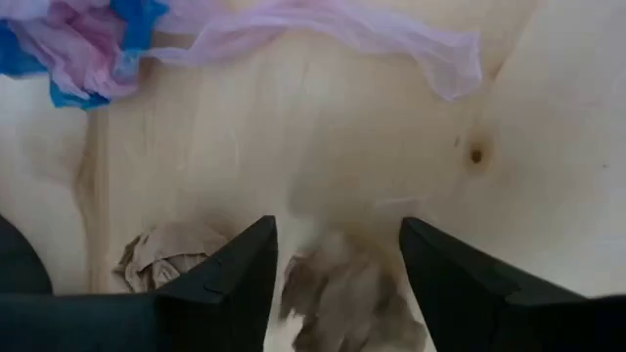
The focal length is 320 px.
Prompt: From the spot where the gripper fingertips meet, where is the blurred brown paper wad? I want three numbers in cm, along the camera axes x right, y forward, z up.
Response: (-0.1, 0.6, -2.2)

Prompt: so where's the purple crumple relative to the camera? x, y, z please, in cm, axes x right, y forward, z up.
Response: (-8.3, 10.5, 4.7)

